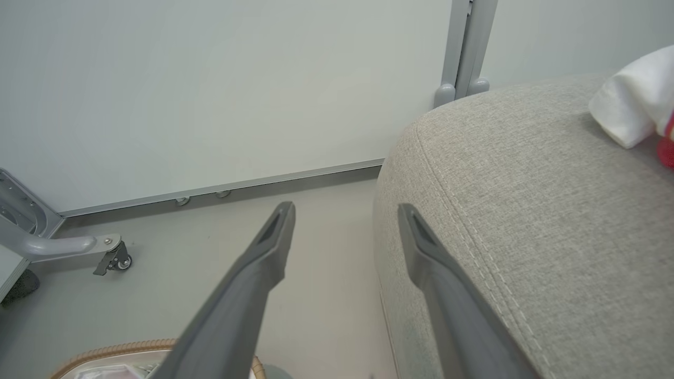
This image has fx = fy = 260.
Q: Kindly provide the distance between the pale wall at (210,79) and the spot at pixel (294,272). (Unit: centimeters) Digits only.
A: 38.8
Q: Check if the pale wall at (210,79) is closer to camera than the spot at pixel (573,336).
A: no
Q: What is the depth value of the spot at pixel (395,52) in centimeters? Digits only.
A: 45.4
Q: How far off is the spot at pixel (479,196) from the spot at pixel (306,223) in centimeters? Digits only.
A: 45.8
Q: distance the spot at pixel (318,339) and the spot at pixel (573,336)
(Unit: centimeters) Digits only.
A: 38.6
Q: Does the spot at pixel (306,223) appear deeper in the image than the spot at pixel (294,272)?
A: yes
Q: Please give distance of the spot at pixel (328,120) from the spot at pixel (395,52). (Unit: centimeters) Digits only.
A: 17.5
